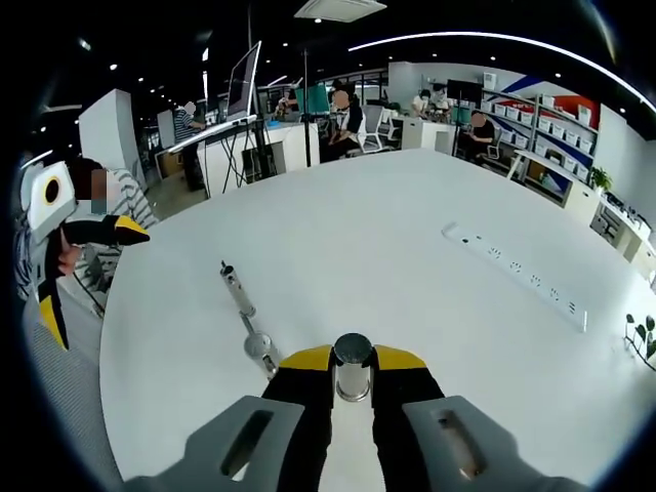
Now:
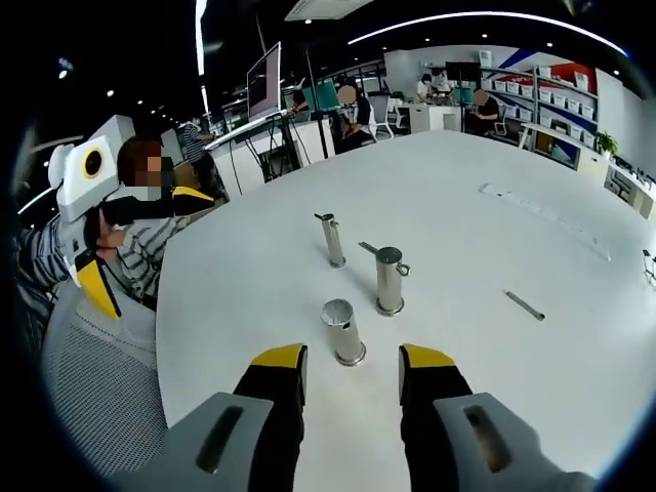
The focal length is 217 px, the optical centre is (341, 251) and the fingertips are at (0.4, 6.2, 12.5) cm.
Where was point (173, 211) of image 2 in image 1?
[117, 240]
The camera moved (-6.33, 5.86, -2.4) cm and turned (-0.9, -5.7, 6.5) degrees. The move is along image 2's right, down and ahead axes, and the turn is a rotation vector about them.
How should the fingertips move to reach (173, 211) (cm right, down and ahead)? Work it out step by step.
In image 1: (117, 240)
Lens distortion: too large to triangulate
Estimated depth: about 16.6 cm
Right of the camera: about -16.8 cm
Down from the camera: about -4.0 cm
From the fingertips = (right, down, depth) - fingertips = (-16.8, -4.0, 16.6) - (0.4, 6.2, 12.5) = (-17.2, -10.2, 4.1) cm
Between the fingers? no
